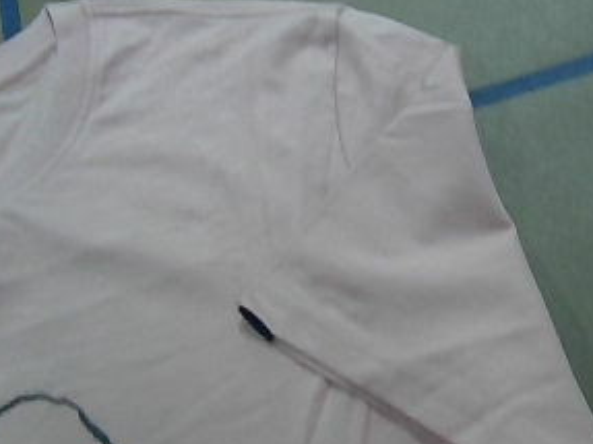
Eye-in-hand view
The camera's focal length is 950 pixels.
(1) For this image, determine the depth of pixel (507, 228).
A) 188 mm
B) 397 mm
Solution: B
(2) From this vantage point, how far off is pixel (457, 211)?
A) 650 mm
B) 405 mm
Solution: B
(3) At what distance from the camera does pixel (71, 300) appear?
A) 940 mm
B) 194 mm
C) 2067 mm
D) 427 mm
Solution: D
(4) Which has the lower depth value, pixel (230, 40) or pixel (513, 261)?
A) pixel (230, 40)
B) pixel (513, 261)
Solution: B
(5) More than 170 mm between the camera and pixel (420, 124)?
A) Yes
B) No
Solution: A
